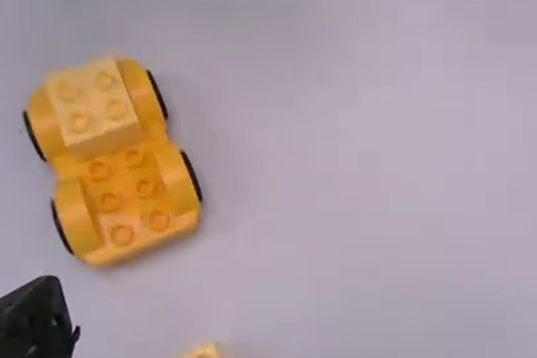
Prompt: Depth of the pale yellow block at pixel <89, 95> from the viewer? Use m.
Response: 0.226 m

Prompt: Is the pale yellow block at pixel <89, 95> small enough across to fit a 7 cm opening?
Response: yes

